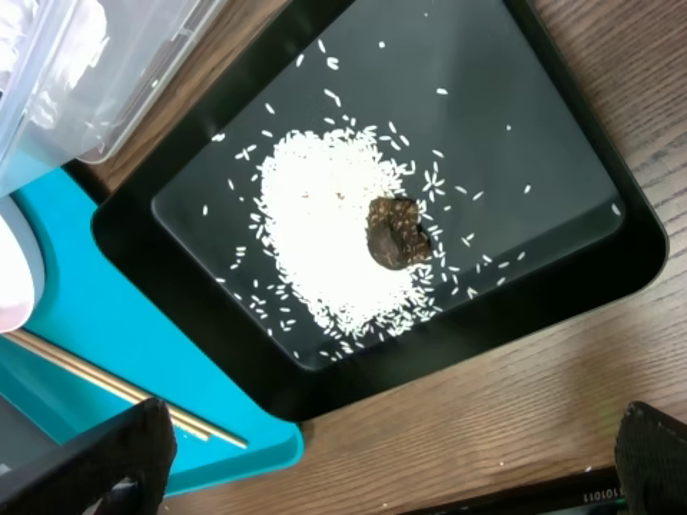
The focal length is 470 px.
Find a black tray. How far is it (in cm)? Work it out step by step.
Pixel: (567, 170)
Endpoints: (260, 34), (456, 362)
Size in pixels = √((456 - 260)² + (362 - 34)²) = 382 px
Real size ≈ 20.1 cm
Depth = focal length × real size / size in pixels = 470 × 20.1 / 382 = 24.7 cm
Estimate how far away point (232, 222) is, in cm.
29.7
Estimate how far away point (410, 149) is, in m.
0.243
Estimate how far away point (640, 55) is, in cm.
19.9
